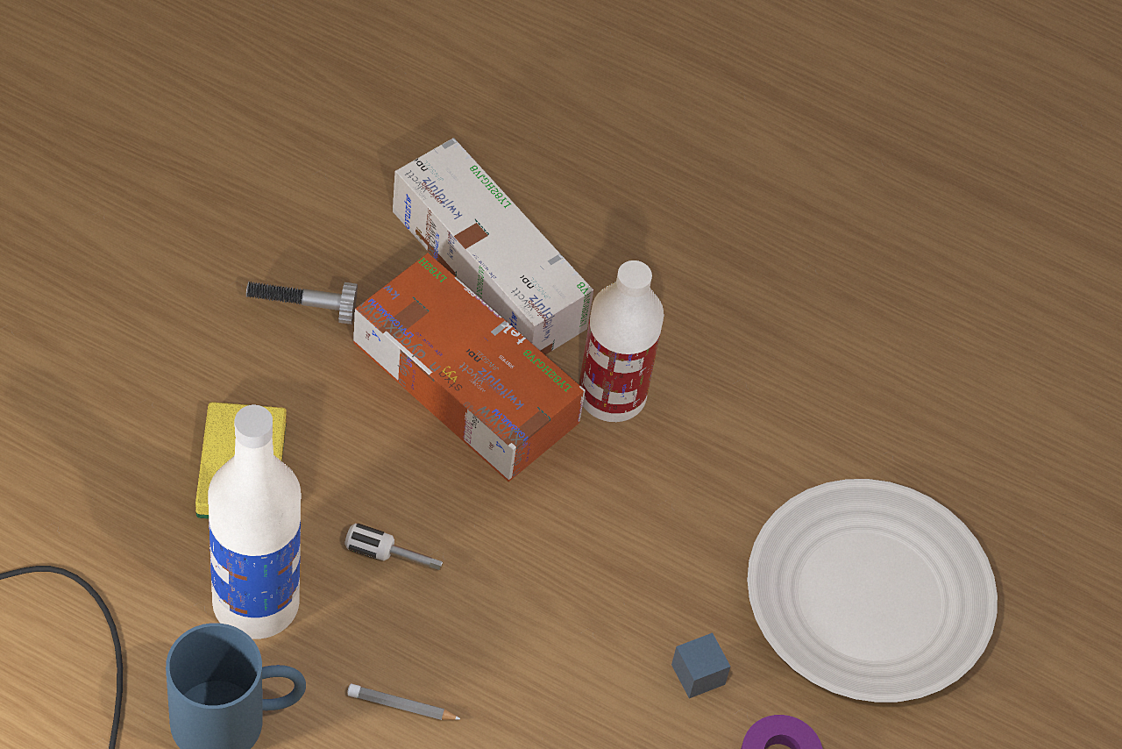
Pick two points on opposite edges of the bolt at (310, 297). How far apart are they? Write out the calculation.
Actual span ≈ 10.4 cm
Opposite edges: (246, 288), (355, 304)
Apparent span = √((355 − 246)² + (304 − 288)²) = 110 px
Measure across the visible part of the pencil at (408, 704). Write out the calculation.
Actual span ≈ 9.9 cm
Opposite edges: (348, 689), (459, 717)
Apparent span = √((459 − 348)² + (717 − 689)²) = 114 px
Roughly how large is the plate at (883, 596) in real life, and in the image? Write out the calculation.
Actual span ≈ 22.3 cm
Opposite edges: (759, 534), (985, 647)
Apparent span = √((985 − 759)² + (647 − 534)²) = 253 px
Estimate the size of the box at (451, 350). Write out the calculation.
Actual span ≈ 21.4 cm
Opposite edges: (381, 287), (554, 443)
Apparent span = √((554 − 381)² + (443 − 287)²) = 233 px
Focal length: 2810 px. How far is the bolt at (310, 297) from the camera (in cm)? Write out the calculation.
Depth = focal length × actual span ÷ apparent span = 2810 × 10.4 ÷ 110 = 265.7 cm
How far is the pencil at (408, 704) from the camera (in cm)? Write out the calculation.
Depth = focal length × actual span ÷ apparent span = 2810 × 9.9 ÷ 114 = 244.0 cm
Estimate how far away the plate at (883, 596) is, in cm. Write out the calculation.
Depth = focal length × actual span ÷ apparent span = 2810 × 22.3 ÷ 253 = 247.7 cm
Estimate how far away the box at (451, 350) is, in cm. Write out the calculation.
Depth = focal length × actual span ÷ apparent span = 2810 × 21.4 ÷ 233 = 258.1 cm
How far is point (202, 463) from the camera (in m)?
2.509
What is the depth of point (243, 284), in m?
2.645
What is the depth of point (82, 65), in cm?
276.7
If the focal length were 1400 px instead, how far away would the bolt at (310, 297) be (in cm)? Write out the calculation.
Depth = focal length × actual span ÷ apparent span = 1400 × 10.4 ÷ 110 = 132.4 cm
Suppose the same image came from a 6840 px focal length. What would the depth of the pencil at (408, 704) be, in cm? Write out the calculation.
Depth = focal length × actual span ÷ apparent span = 6840 × 9.9 ÷ 114 = 594.0 cm
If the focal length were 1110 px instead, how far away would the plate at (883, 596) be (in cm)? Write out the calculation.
Depth = focal length × actual span ÷ apparent span = 1110 × 22.3 ÷ 253 = 97.8 cm
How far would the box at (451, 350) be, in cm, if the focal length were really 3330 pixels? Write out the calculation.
Depth = focal length × actual span ÷ apparent span = 3330 × 21.4 ÷ 233 = 305.8 cm
